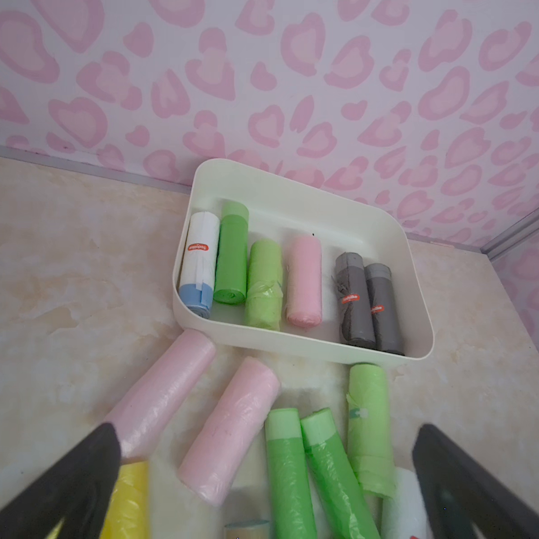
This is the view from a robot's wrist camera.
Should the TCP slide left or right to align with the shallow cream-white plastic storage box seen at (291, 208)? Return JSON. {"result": "right"}
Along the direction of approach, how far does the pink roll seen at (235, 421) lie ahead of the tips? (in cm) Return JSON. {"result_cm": 14.5}
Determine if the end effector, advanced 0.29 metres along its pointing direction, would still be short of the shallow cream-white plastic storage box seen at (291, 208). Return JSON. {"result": true}
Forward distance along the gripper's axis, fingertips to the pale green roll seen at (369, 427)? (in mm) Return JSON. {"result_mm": 174}
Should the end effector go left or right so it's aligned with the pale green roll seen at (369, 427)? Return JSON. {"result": "right"}
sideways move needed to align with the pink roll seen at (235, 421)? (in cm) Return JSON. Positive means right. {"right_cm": -3.1}
